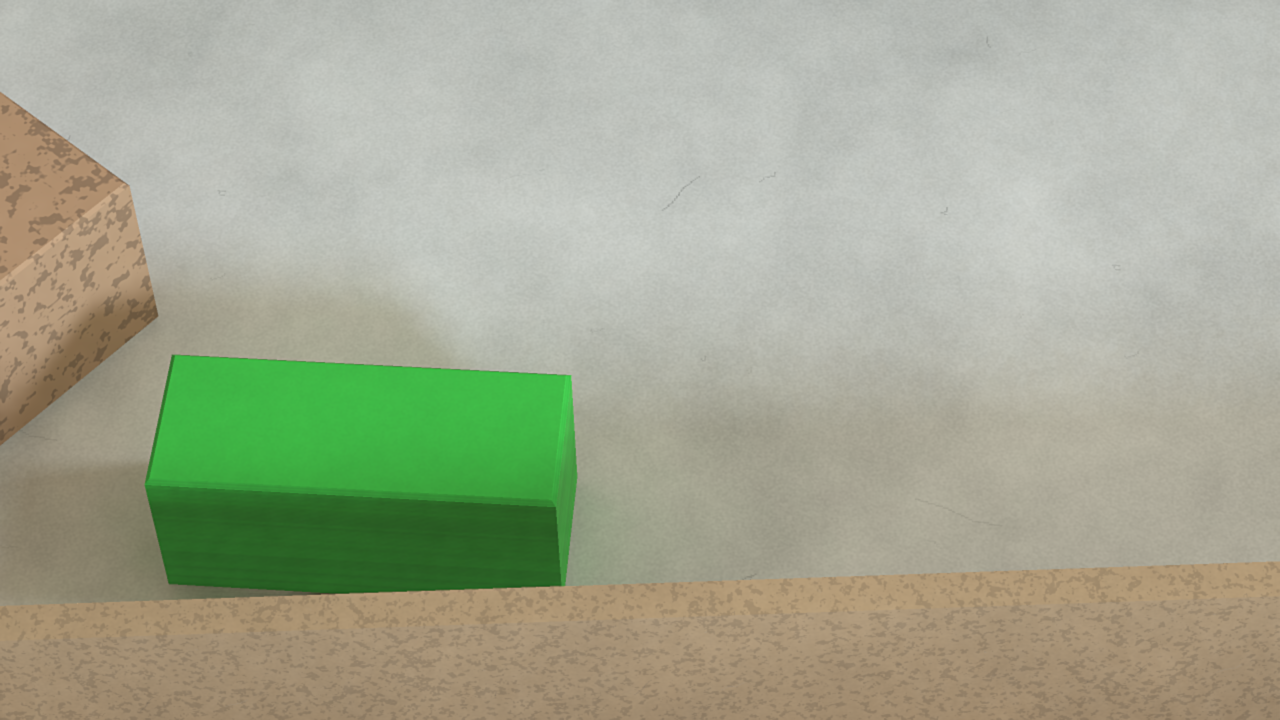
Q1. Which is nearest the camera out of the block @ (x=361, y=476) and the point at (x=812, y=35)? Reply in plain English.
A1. The block @ (x=361, y=476).

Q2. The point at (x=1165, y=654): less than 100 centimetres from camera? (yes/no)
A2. yes

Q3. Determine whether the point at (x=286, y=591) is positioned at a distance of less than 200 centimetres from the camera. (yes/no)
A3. yes

